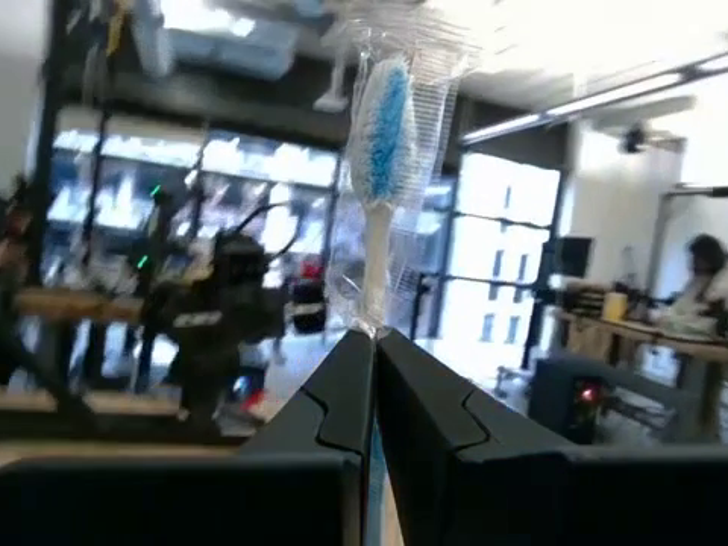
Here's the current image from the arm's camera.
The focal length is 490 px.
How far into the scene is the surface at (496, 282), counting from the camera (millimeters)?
The surface at (496, 282) has a depth from the camera of 5169 millimeters.
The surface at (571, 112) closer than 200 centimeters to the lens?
No
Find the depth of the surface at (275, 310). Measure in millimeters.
The estimated depth of the surface at (275, 310) from the camera is 570 millimeters.
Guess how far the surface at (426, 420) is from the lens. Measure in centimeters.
Seen from the camera, the surface at (426, 420) lies at a depth of 7.1 centimeters.
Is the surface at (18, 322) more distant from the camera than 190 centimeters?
No
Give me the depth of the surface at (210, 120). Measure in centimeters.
The surface at (210, 120) has a depth from the camera of 405.8 centimeters.
